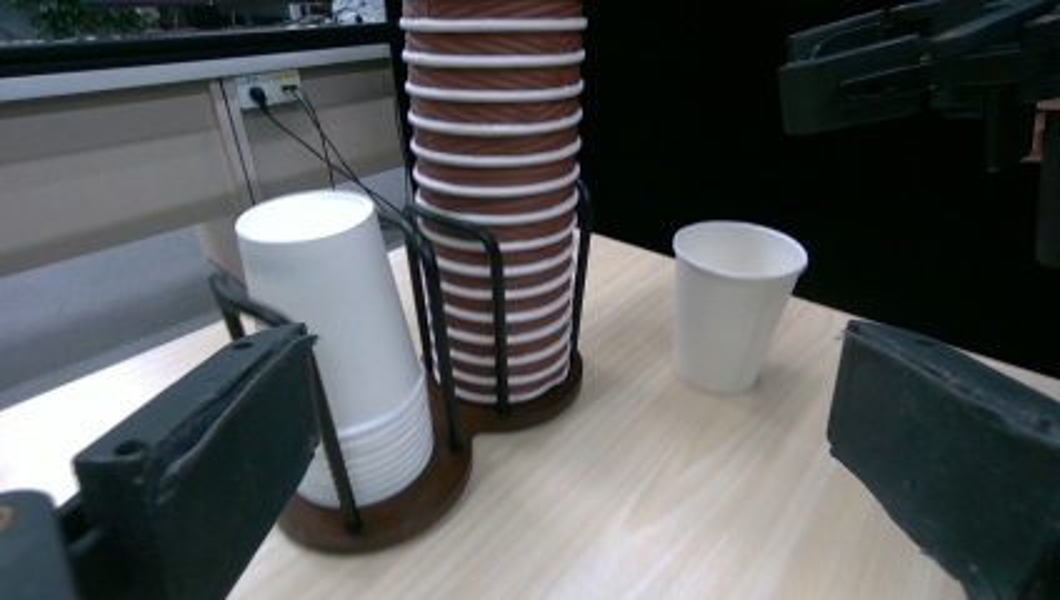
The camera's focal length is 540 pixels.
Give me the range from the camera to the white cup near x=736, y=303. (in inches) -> about 12 in
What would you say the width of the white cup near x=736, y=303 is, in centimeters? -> about 6 cm
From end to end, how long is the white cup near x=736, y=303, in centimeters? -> about 11 cm
